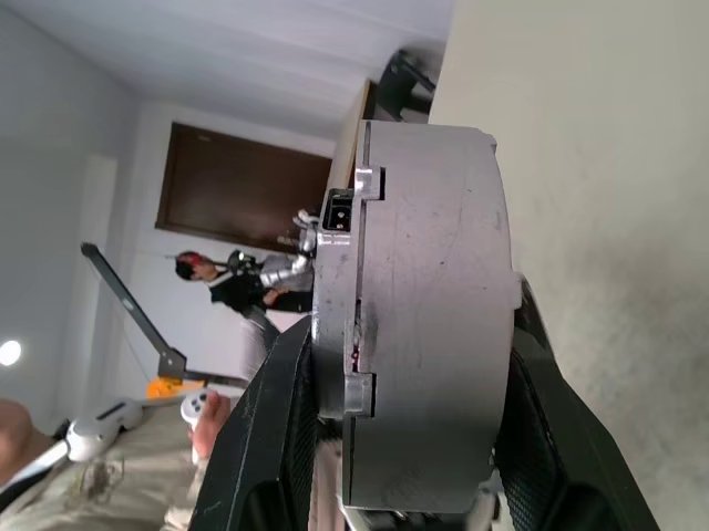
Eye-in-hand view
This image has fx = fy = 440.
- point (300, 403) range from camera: 7 cm
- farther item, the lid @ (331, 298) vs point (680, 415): point (680, 415)
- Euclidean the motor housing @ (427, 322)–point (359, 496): 4 cm
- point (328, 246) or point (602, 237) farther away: point (602, 237)
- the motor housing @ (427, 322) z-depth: 7 cm
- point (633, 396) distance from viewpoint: 22 cm
